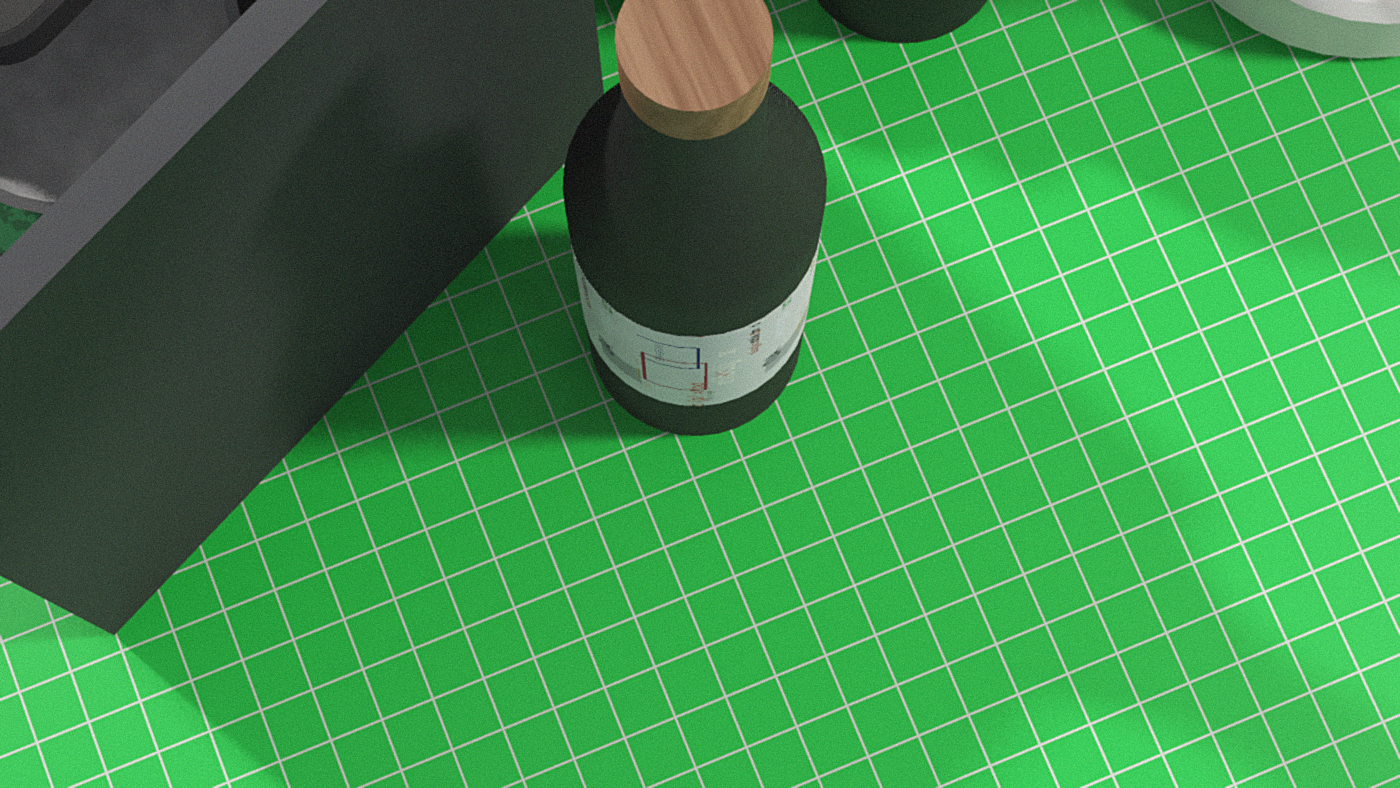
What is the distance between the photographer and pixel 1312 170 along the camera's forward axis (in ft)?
2.30

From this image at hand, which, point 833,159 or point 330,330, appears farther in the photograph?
point 833,159

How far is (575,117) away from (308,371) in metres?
0.10

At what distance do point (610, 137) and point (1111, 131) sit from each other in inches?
8.96

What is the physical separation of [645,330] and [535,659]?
5.24 inches

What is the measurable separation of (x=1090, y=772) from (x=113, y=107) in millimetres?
309

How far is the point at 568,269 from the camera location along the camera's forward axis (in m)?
0.69

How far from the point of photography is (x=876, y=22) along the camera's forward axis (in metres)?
0.70

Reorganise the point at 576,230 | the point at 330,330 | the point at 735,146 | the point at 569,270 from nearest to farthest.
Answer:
the point at 735,146, the point at 576,230, the point at 330,330, the point at 569,270

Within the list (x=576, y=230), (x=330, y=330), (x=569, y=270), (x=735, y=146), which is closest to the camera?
(x=735, y=146)

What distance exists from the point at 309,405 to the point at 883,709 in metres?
0.18

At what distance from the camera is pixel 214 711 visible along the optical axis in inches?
26.28

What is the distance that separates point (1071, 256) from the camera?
2.282ft

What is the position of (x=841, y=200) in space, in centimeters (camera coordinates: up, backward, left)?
(5.5, -69.9, -4.0)

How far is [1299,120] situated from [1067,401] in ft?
0.35

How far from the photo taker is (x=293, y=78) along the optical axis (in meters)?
0.49

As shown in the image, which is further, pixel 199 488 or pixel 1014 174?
pixel 1014 174

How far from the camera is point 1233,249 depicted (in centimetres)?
69.6

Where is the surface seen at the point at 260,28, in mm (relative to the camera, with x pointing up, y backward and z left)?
(71, -477, 86)

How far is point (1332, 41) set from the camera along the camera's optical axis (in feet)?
2.28

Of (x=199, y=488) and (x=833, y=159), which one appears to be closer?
(x=199, y=488)

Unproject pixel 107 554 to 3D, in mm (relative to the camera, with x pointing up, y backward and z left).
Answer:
(-40, -616, 149)

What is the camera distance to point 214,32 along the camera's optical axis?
572mm
